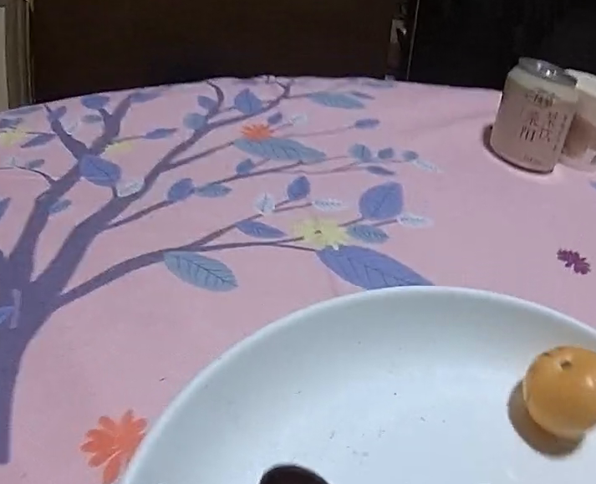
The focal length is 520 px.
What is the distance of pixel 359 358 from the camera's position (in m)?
0.20

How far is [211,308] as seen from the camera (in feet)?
0.82

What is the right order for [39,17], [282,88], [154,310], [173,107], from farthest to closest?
[39,17], [282,88], [173,107], [154,310]

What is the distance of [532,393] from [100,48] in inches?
45.53

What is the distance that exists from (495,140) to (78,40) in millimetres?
984

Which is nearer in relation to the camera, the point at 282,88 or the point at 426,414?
the point at 426,414

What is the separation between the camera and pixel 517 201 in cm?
37.2

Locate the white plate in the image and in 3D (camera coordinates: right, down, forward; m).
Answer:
(412, 335), at (0.048, 0.039, 0.210)

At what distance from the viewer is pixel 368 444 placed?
0.607 feet

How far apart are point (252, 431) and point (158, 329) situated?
0.08m

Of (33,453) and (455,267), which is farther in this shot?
(455,267)

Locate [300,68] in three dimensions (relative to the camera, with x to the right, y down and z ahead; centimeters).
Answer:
(0.3, -42.1, 118.9)

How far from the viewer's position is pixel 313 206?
0.33m

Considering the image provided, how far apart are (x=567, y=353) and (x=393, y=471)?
0.288ft

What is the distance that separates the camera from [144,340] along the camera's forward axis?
23.0 centimetres

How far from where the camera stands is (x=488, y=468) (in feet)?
0.59

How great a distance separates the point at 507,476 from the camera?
17.7 cm

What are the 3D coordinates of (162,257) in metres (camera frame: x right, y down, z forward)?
(-0.075, 0.007, 0.280)
